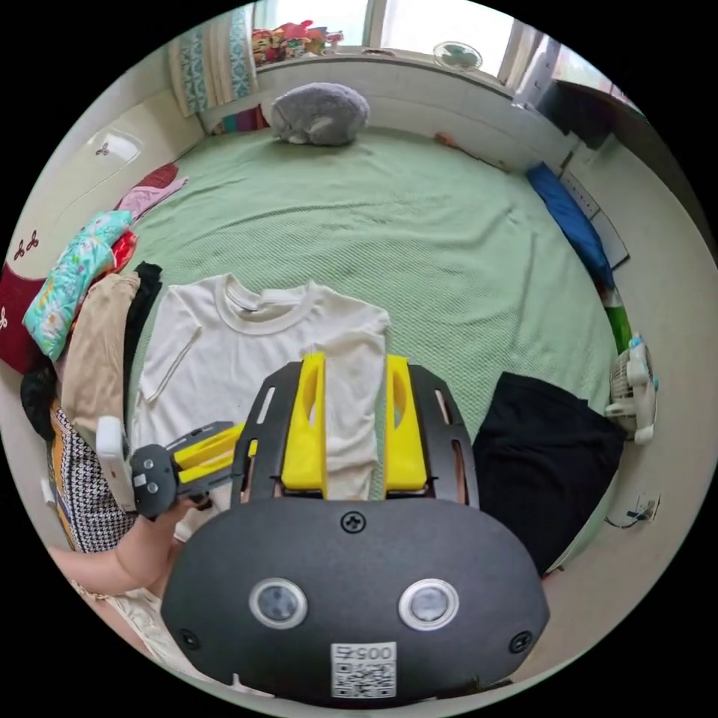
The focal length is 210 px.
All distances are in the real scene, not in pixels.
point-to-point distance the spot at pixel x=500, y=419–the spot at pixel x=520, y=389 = 5.4 cm
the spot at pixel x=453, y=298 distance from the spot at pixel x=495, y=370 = 14.0 cm
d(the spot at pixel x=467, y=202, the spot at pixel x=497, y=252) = 20.6 cm
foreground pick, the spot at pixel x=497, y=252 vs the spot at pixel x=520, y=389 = The spot at pixel x=520, y=389
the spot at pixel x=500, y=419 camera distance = 24.0 cm
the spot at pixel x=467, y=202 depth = 43.8 cm
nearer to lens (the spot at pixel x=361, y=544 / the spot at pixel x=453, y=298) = The spot at pixel x=361, y=544
